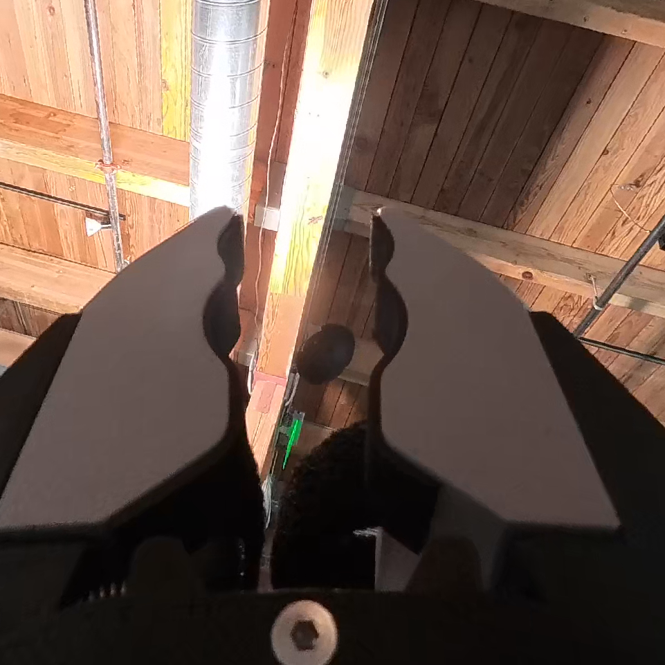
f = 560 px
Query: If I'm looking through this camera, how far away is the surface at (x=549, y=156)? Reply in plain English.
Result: That's 2.66 m.
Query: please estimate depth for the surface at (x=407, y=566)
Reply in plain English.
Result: Maybe 0.10 m.
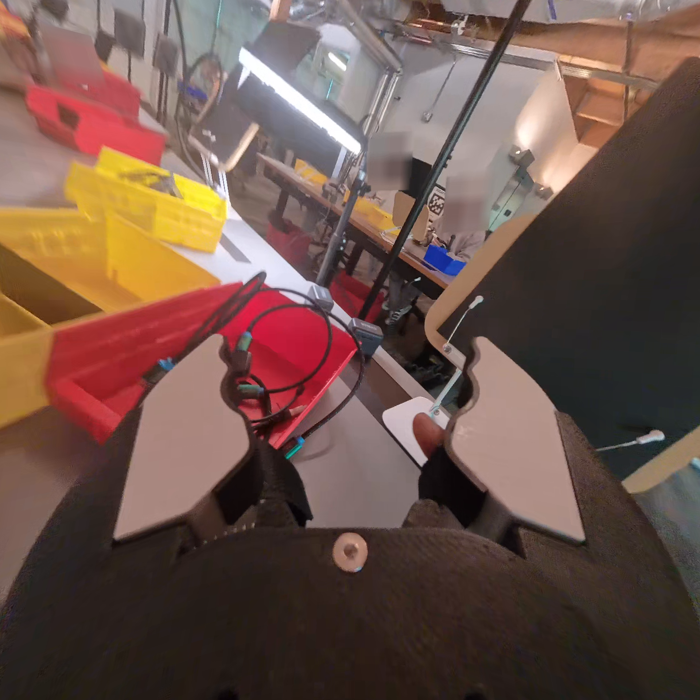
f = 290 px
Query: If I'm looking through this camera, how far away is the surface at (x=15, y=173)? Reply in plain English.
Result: That's 0.64 m.
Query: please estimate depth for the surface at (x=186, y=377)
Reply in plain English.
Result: Maybe 0.09 m.
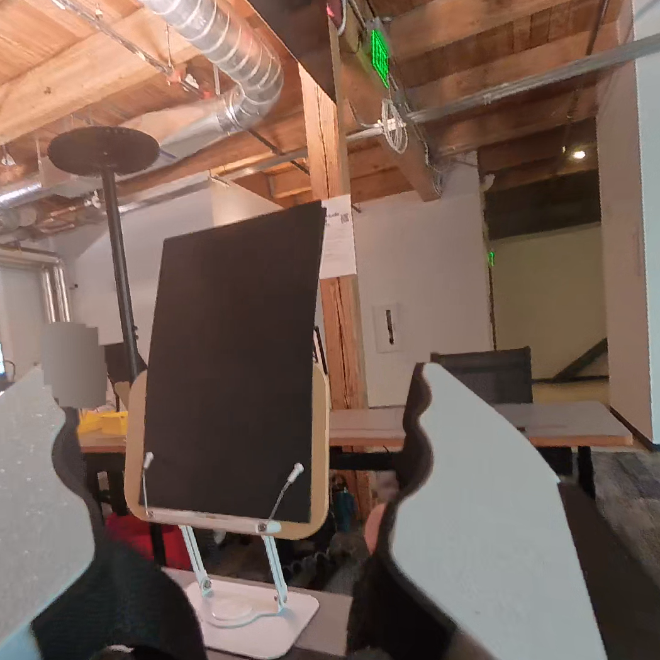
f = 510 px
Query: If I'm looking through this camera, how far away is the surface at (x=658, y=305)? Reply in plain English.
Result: That's 4.35 m.
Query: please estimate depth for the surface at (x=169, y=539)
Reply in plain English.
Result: Maybe 2.28 m.
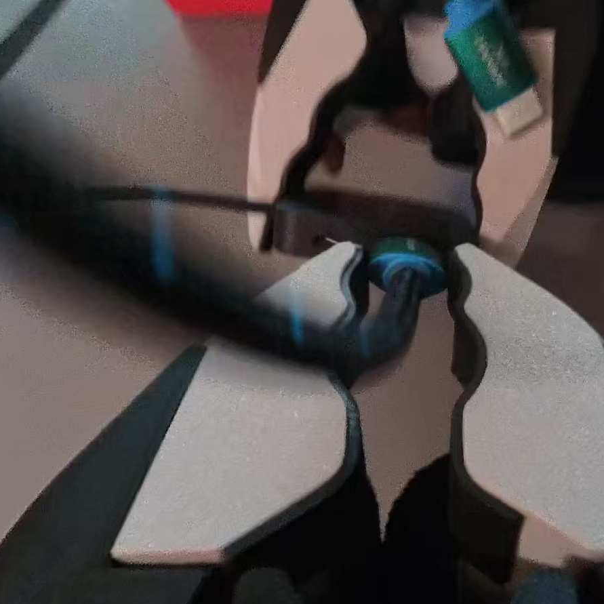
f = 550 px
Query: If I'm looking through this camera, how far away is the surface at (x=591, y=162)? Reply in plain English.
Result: That's 0.24 m.
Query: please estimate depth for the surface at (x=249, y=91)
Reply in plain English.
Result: Maybe 0.40 m.
